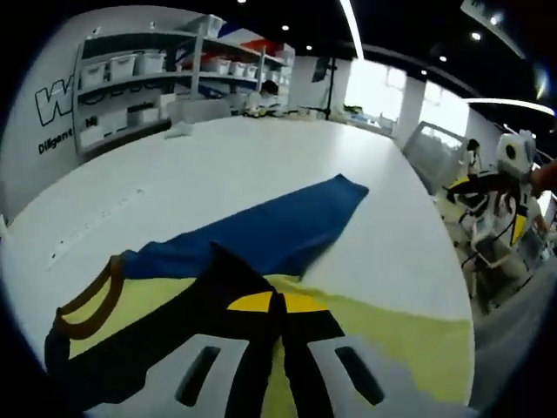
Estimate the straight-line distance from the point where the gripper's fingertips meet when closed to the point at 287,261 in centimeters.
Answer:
5.7

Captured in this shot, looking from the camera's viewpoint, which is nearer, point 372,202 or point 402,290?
point 402,290

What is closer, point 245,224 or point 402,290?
point 402,290

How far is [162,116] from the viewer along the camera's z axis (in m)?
1.601

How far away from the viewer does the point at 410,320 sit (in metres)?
0.133

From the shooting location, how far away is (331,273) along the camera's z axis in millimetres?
190

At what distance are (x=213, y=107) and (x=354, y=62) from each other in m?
5.086

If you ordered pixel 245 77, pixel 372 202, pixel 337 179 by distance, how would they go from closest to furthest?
1. pixel 372 202
2. pixel 337 179
3. pixel 245 77

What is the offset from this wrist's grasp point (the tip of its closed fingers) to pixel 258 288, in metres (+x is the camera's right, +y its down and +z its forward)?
(-0.016, 0.013, 0.013)

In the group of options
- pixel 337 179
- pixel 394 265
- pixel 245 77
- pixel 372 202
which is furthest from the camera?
pixel 245 77

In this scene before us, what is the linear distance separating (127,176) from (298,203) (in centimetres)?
42.4

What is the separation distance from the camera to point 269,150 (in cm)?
53.7

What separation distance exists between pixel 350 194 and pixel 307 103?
16.231 feet

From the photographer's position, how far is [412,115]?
385.1 centimetres

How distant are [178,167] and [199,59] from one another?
222.2 centimetres

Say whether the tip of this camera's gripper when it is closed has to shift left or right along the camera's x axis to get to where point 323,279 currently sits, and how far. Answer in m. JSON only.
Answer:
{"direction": "right", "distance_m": 0.046}

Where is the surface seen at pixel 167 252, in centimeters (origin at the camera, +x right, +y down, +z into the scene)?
(-13.2, 5.1, 17.9)

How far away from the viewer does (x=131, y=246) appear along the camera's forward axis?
0.179 meters

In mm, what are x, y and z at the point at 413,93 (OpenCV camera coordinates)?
(3806, -3326, 3545)

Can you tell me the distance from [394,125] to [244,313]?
5.796 meters

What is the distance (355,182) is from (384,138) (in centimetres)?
116.5

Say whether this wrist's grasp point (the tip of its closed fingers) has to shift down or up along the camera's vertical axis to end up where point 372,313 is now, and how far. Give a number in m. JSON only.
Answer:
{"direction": "down", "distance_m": 0.054}

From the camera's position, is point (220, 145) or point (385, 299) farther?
point (220, 145)

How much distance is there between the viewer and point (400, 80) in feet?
11.592

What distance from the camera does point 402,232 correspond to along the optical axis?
261mm

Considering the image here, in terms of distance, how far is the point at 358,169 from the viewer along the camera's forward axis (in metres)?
0.486

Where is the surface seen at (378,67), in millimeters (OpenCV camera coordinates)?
(2753, -4053, 3614)
